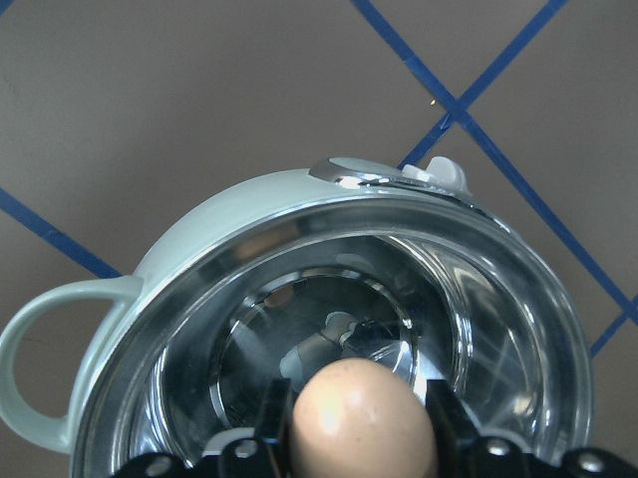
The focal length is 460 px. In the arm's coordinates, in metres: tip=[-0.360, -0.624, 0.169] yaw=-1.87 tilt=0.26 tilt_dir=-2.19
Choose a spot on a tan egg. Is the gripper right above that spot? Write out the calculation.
Tan egg: at (362, 425)
Where the gripper would land: (293, 302)
Error right in the picture ≈ -0.009 m (measured in the arm's xy plane; from this camera angle, the point appears right of the landing spot)
Error up in the picture ≈ 0.014 m (measured in the arm's xy plane; from this camera angle, the point appears below the landing spot)
Picture right, in the arm's axes = (cos(yaw), sin(yaw)) = (cos(-1.87), sin(-1.87)) = (-0.295, -0.956)
Picture up, in the arm's axes = (-sin(yaw), cos(yaw)) = (0.956, -0.295)
Move = error right × picture right + error up × picture up = -0.009 × (-0.295, -0.956) + 0.014 × (0.956, -0.295) = (0.016, 0.004) m
Target = tip + move = (-0.360, -0.624) + (0.016, 0.004) = (-0.344, -0.620) m
Distance to move = √(0.016² + 0.004²) = 0.016 m
Lined up (within 0.02 m)? 0.016 < 0.02, so yes
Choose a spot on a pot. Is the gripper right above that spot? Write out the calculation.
Pot: at (302, 269)
Where the gripper would land: (293, 302)
Error right in the picture ≈ 0.005 m
Error up in the picture ≈ 0.020 m
Picture right, in the arm's axes = (cos(yaw), sin(yaw)) = (cos(-1.87), sin(-1.87)) = (-0.295, -0.956)
Picture up, in the arm's axes = (-sin(yaw), cos(yaw)) = (0.956, -0.295)
Move = error right × picture right + error up × picture up = 0.005 × (-0.295, -0.956) + 0.020 × (0.956, -0.295) = (0.018, -0.011) m
Target = tip + move = (-0.360, -0.624) + (0.018, -0.011) = (-0.342, -0.635) m
Distance to move = √(0.018² + (-0.011)²) = 0.021 m
Lined up (within 0.02 m)? 0.021 ≥ 0.02, so no
